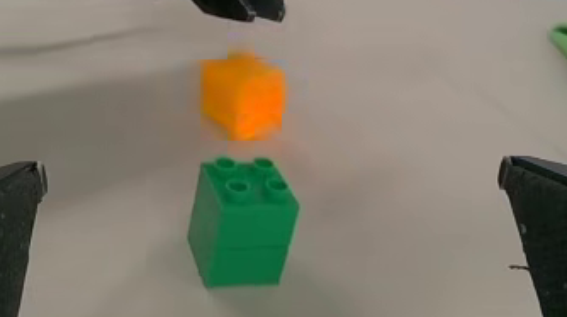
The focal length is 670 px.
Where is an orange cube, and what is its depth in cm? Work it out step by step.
Position in the image: (241, 85)
Endpoints: (243, 53), (243, 139)
Size in pixels = 139 − 53 = 86 px
Real size ≈ 4.7 cm
Distance = focal length × real size / size in pixels = 670 × 4.7 / 86 = 36.6 cm
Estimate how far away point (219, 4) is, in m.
0.343
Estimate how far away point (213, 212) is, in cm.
25.3
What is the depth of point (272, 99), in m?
0.359
